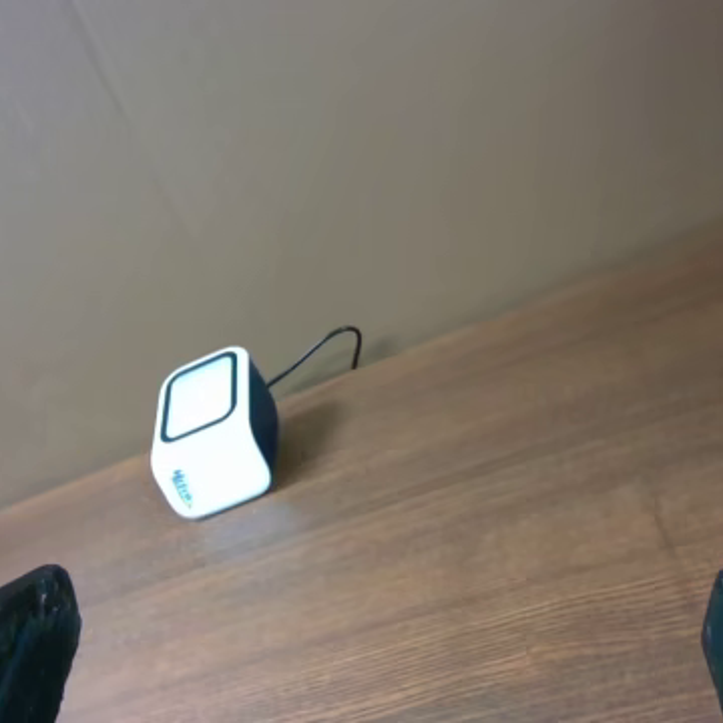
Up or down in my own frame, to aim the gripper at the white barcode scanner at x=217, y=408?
down

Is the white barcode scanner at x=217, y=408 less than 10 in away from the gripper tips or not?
no

